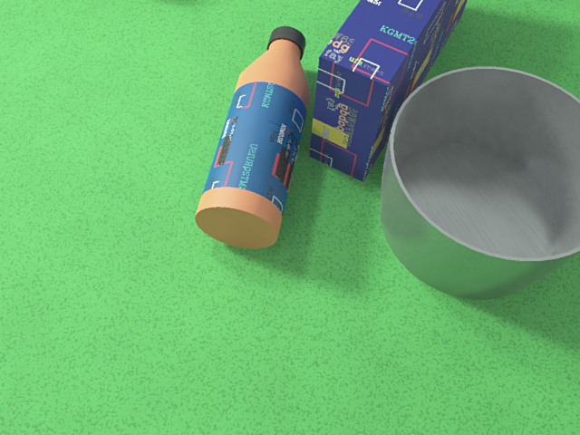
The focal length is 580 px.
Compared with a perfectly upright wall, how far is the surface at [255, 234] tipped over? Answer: 0°
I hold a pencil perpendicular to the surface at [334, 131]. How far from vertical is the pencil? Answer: 90°
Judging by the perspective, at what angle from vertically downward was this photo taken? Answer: 28°
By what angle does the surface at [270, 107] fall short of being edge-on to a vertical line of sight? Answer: 79°
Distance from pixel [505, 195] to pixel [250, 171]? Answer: 20 centimeters
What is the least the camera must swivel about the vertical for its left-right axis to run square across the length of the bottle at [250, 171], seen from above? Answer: 8°
